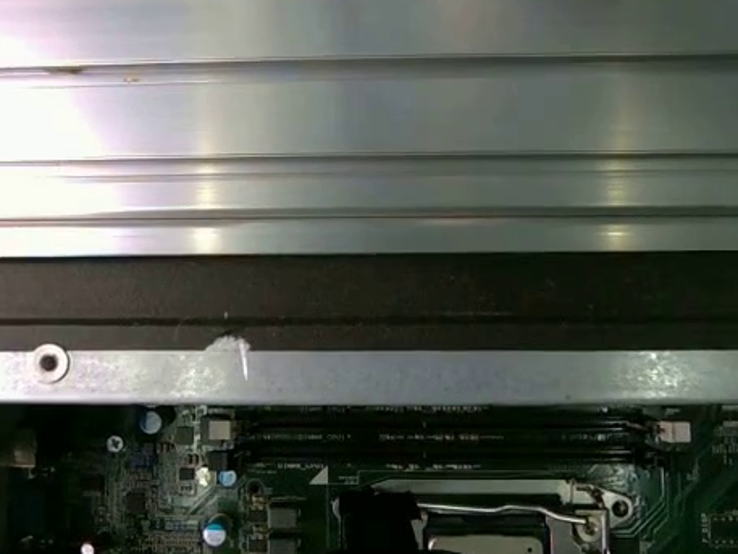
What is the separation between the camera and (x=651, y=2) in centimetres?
26.1

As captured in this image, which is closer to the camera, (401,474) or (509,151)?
(401,474)

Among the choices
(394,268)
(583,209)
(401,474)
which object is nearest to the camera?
(394,268)

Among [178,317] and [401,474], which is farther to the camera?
[401,474]

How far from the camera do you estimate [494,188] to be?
255 millimetres

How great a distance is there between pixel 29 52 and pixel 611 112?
0.240 meters

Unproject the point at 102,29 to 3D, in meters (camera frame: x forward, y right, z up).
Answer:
(0.259, -0.111, 0.103)

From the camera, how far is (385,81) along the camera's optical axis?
261mm

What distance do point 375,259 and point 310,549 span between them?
17.3 centimetres

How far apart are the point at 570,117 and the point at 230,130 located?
5.41 inches

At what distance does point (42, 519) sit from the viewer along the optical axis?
21.7 cm

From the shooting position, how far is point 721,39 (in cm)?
26.1

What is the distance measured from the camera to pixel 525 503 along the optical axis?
220mm

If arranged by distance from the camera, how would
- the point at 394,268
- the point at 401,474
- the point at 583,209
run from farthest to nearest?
the point at 583,209 → the point at 401,474 → the point at 394,268

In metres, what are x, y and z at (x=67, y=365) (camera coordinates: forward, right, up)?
(0.078, -0.038, -0.011)

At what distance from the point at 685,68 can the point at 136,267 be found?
0.253 m

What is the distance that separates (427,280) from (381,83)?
0.653 ft

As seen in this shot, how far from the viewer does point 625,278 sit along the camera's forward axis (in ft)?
0.257

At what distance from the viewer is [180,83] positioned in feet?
0.852

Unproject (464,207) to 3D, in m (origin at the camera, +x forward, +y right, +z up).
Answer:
(0.254, 0.037, 0.027)

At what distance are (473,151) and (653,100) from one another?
0.074m

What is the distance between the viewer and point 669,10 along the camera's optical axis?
0.261m
